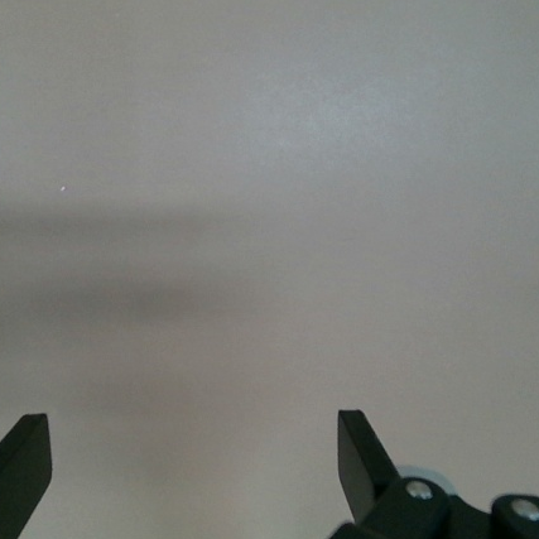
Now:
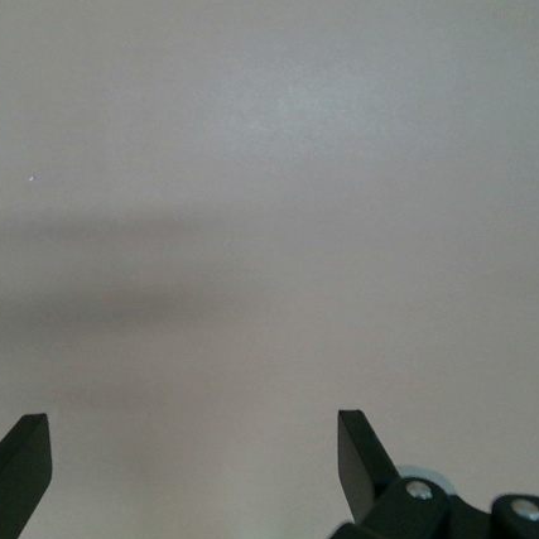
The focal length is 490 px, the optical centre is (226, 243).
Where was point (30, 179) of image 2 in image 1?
[62, 189]
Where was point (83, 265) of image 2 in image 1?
[110, 274]
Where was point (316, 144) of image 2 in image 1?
[344, 161]
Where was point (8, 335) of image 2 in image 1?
[35, 339]
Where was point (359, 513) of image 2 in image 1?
on the gripper
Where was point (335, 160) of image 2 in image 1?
[362, 178]
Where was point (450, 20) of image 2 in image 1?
[483, 41]
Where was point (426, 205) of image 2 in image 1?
[453, 224]
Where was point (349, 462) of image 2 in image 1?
on the gripper
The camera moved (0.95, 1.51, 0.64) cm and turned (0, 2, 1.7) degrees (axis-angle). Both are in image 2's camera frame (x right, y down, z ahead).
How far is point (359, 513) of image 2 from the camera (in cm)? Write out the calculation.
In image 1: it moves with the camera, so can't triangulate
Depth by eye ≈ 12.4 cm
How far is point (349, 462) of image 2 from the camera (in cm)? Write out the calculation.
In image 1: it moves with the camera, so can't triangulate
Depth by eye ≈ 13.5 cm
